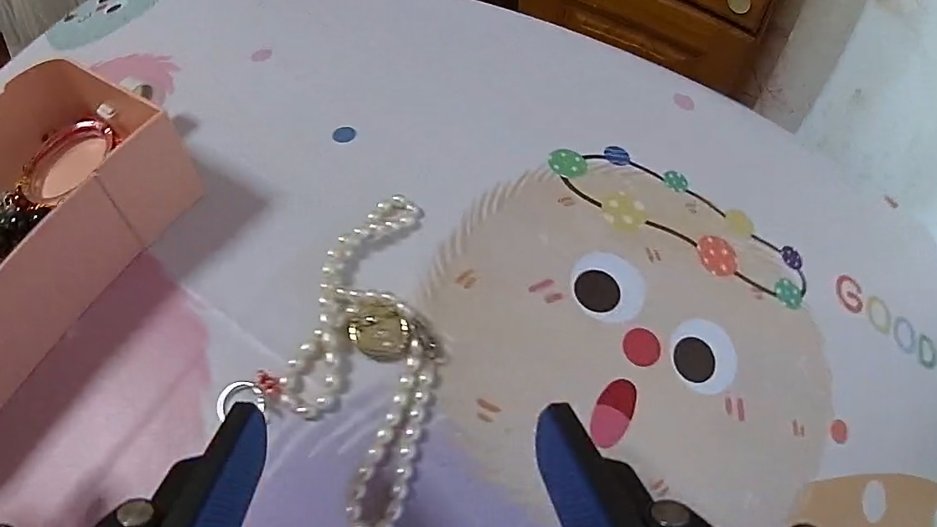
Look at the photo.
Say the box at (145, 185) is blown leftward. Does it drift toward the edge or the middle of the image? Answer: The edge.
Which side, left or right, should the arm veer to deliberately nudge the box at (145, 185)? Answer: Left.
